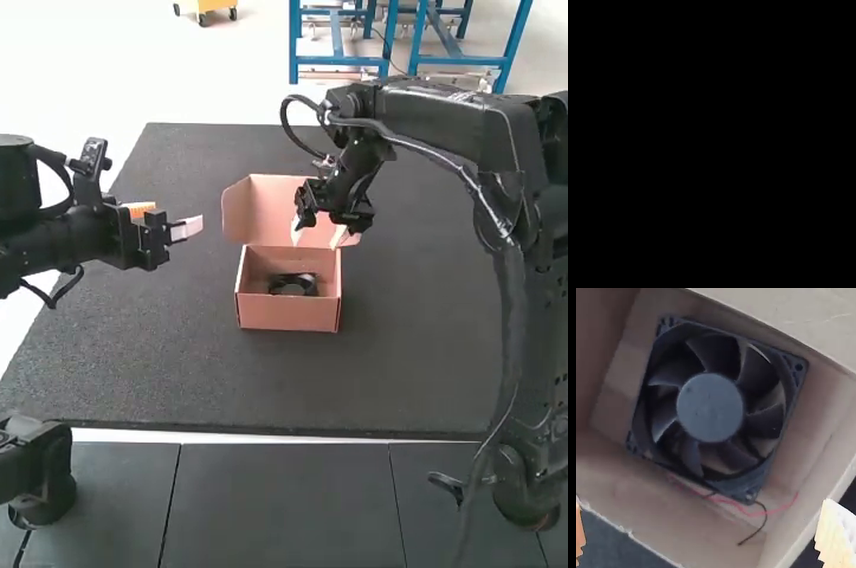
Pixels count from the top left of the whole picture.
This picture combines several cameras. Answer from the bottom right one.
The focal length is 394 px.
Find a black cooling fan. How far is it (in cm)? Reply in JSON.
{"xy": [715, 409], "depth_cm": 22.6}
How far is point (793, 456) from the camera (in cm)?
25.1
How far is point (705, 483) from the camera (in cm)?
24.4
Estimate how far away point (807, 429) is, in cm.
24.4
